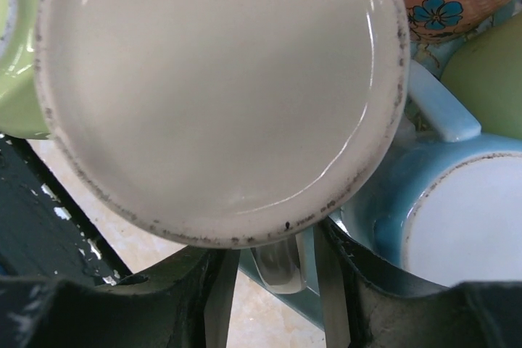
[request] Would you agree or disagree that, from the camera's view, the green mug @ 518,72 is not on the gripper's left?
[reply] Agree
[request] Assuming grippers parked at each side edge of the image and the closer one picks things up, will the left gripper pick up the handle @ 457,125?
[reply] No
